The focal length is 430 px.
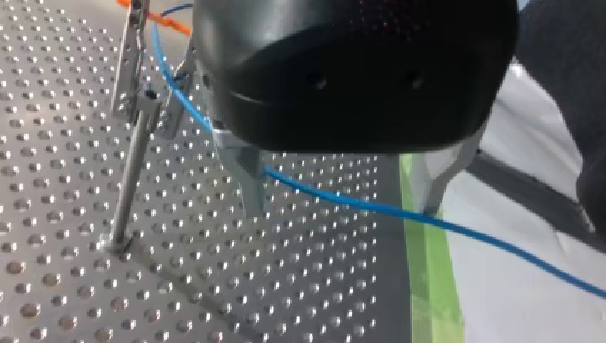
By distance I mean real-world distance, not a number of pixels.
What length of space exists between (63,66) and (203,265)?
213 millimetres

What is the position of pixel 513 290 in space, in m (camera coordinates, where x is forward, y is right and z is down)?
(0.427, 0.201, 0.103)

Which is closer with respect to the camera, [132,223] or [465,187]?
[132,223]

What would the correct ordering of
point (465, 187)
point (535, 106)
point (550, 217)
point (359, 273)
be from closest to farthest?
1. point (359, 273)
2. point (465, 187)
3. point (550, 217)
4. point (535, 106)

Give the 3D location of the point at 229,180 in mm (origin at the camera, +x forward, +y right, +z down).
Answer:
(360, -65, -4)

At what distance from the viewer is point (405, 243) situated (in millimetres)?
402

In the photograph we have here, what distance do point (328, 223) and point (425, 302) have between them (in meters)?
0.104

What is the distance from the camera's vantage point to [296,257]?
0.338 meters

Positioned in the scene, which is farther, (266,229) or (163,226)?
(266,229)

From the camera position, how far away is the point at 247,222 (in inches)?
13.37

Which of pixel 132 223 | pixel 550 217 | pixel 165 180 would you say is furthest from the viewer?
pixel 550 217

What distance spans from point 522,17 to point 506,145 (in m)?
0.541

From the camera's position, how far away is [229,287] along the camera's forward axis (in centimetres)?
29.6

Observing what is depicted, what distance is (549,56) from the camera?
3.096ft

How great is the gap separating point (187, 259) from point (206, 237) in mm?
23

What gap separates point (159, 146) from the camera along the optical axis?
35.1 centimetres

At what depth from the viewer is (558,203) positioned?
1.981ft

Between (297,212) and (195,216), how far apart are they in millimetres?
89

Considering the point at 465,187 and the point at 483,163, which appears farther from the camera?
the point at 483,163

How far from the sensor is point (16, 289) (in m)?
0.240

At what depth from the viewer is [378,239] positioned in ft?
1.280

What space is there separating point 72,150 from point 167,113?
152mm

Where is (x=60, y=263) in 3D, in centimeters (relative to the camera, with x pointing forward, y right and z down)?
(25.8, -14.6, 4.7)
